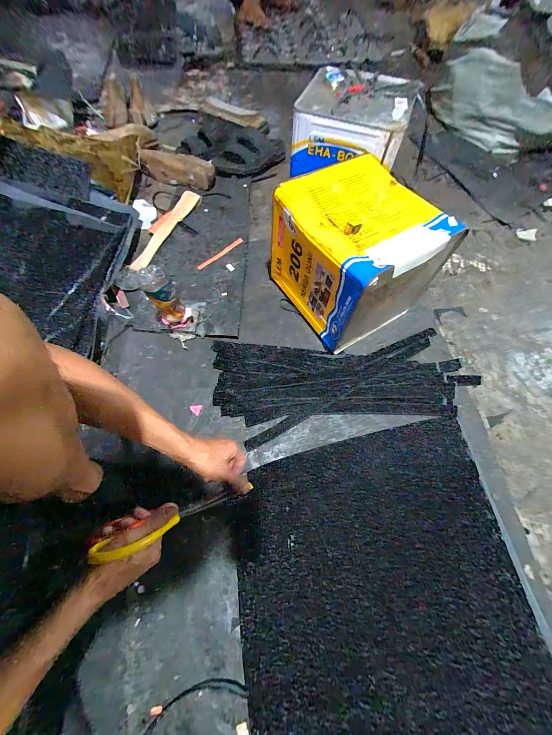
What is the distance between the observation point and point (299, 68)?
4.801 ft

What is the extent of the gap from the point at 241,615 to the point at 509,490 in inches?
21.10

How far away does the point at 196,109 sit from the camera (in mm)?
982

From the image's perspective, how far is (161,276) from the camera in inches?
18.74

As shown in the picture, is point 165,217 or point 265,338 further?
point 165,217

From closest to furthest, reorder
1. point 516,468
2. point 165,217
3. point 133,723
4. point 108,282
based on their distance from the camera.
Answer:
point 133,723 → point 516,468 → point 108,282 → point 165,217

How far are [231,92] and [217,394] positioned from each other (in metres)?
1.24

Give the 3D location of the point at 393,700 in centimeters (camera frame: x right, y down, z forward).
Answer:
(17.0, 48.1, 38.7)

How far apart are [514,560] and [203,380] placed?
2.113 feet

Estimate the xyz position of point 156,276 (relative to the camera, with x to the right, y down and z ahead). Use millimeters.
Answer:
(-211, -161, 474)

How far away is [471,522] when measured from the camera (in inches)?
18.66

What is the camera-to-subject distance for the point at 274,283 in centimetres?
67.7

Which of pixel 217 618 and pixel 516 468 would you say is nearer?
pixel 217 618

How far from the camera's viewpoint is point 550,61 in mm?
821

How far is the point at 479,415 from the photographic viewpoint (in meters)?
0.55

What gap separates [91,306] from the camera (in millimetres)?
595

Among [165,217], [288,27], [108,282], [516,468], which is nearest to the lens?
[516,468]

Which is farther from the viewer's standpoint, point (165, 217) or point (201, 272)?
point (165, 217)

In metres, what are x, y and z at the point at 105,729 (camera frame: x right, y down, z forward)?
(-0.240, 0.509, 0.377)

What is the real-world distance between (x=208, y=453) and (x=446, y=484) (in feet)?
1.44

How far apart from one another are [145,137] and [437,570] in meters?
1.30

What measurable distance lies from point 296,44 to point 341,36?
0.33m

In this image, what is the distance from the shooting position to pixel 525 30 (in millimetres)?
798
